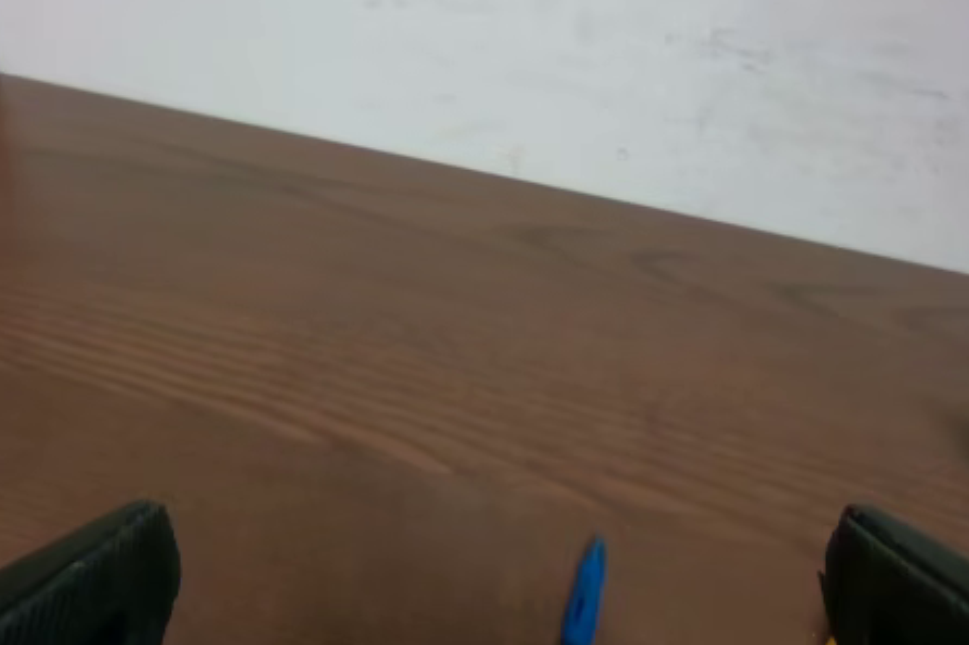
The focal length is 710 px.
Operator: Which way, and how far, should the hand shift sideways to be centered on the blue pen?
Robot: Lining my fingers up with the blue pen takes a sideways move of 3.3 cm right.
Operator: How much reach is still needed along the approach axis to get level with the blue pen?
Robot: Ignoring sideways offset, the blue pen is ahead of the fingertips along the tool axis by 11.5 cm.
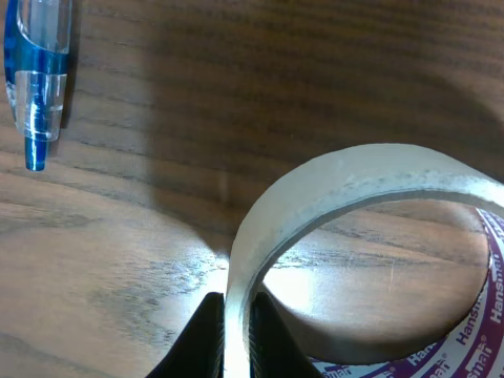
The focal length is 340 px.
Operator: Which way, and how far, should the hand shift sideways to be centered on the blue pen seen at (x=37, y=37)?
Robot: Lining my fingers up with the blue pen takes a sideways move of 4.5 cm left.
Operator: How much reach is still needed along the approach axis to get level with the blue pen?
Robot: Ignoring sideways offset, the blue pen is ahead of the fingertips along the tool axis by 1.6 cm.
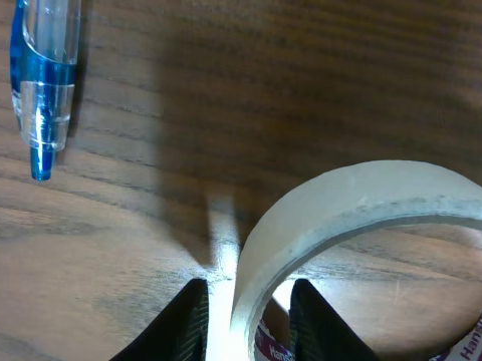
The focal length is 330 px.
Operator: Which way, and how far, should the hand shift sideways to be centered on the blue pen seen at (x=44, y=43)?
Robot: Lining my fingers up with the blue pen takes a sideways move of 4.5 cm left.
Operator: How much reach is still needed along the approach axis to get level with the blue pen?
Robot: Ignoring sideways offset, the blue pen is ahead of the fingertips along the tool axis by 0.9 cm.
